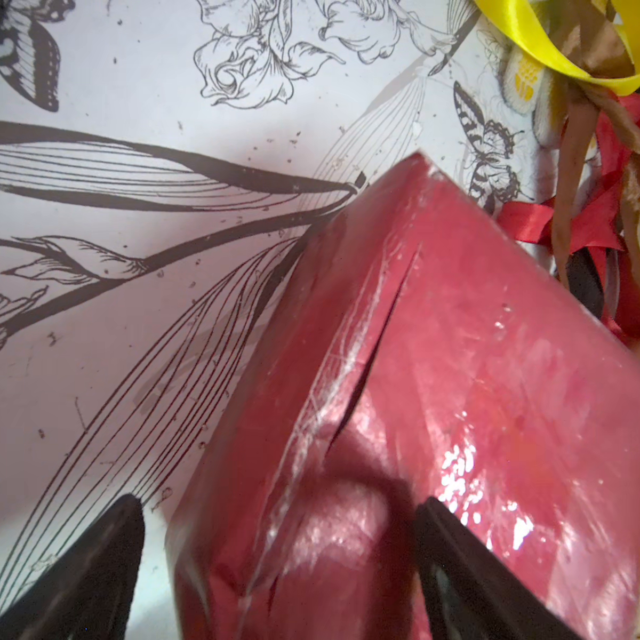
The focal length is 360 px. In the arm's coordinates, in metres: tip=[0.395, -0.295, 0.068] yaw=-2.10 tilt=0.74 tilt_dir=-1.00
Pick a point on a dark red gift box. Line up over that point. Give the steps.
Dark red gift box: pixel (433, 376)
Spot straight below the gripper: (280, 516)
Offset right in the picture ≈ 0.035 m
Offset up in the picture ≈ 0.035 m
Picture right, in the arm's axes = (cos(yaw), sin(yaw)) = (cos(-2.10), sin(-2.10)) = (-0.505, -0.863)
Picture up, in the arm's axes = (-sin(yaw), cos(yaw)) = (0.863, -0.505)
Move = offset right × picture right + offset up × picture up = 0.035 × (-0.505, -0.863) + 0.035 × (0.863, -0.505) = (0.013, -0.048) m
New position = tip + move = (0.395, -0.295) + (0.013, -0.048) = (0.408, -0.343) m
Distance to move = √(0.013² + (-0.048)²) = 0.050 m
Lined up before moving (within 0.02 m)? 0.050 ≥ 0.02, so no
